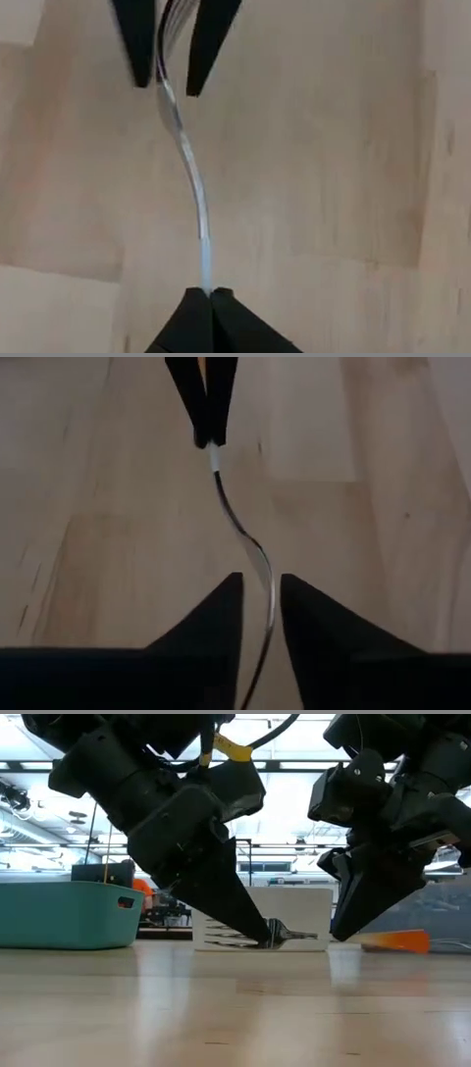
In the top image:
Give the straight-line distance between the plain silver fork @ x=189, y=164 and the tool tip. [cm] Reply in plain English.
The plain silver fork @ x=189, y=164 lies roughly 5.3 cm from the fingertips.
